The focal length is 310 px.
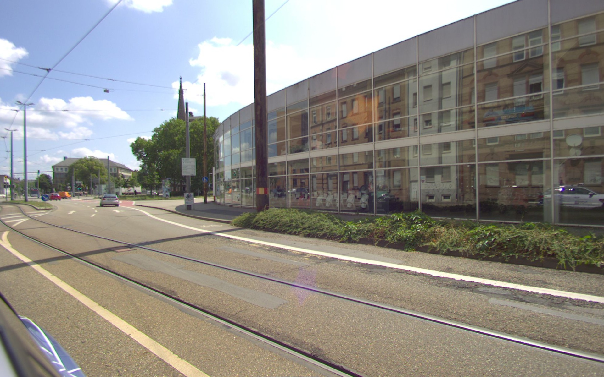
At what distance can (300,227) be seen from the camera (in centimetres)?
1020

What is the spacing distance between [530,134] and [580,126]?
137 centimetres

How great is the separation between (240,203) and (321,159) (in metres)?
11.0

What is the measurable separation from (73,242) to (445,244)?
989cm

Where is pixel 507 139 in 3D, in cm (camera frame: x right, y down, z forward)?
(723, -162, 1082)

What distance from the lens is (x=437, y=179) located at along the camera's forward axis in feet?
82.2

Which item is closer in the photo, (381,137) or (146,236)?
(146,236)

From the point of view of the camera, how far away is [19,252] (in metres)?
7.79

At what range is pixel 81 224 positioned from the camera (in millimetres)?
14524

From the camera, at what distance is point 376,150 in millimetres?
13608

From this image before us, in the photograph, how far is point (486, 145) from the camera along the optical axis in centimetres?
1158

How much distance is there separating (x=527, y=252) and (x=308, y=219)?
234 inches

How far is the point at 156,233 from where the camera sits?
10761mm

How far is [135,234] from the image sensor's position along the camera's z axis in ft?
35.2

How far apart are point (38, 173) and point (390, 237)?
3133 inches

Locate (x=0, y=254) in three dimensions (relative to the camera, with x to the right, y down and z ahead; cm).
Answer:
(-713, 156, 753)

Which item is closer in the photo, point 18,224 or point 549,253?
point 549,253

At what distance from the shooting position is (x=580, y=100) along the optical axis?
29.6 ft

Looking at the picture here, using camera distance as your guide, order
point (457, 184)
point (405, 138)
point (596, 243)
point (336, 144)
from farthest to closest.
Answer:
point (457, 184)
point (336, 144)
point (405, 138)
point (596, 243)

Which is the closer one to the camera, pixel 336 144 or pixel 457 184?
pixel 336 144

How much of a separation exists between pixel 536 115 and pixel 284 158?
1179cm

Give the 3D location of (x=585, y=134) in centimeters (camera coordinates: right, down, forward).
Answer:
(891, -158, 970)

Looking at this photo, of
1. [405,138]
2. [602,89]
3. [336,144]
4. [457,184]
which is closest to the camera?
[602,89]
